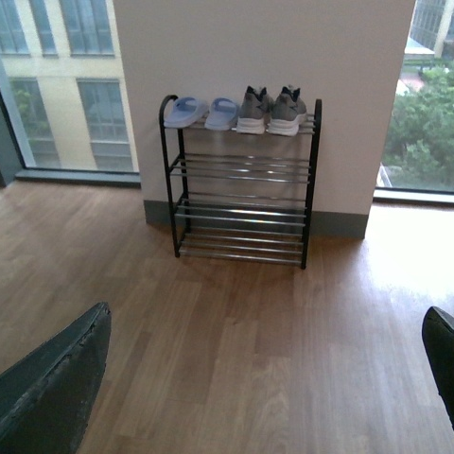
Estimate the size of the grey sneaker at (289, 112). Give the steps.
Physical size ≈ 14.3 cm
Opposite edges: (279, 133), (299, 92)
Size in pixels = √((299 − 279)² + (133 − 92)²) = 46 px
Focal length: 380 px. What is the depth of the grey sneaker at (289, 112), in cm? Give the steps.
Distance = focal length × physical size ÷ size in pixels = 380 × 14.3 ÷ 46 = 118.1 cm
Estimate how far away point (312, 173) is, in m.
1.334
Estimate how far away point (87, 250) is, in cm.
155.9
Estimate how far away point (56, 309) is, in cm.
129.8
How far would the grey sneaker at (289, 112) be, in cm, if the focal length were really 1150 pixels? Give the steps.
Distance = focal length × physical size ÷ size in pixels = 1150 × 14.3 ÷ 46 = 357.5 cm
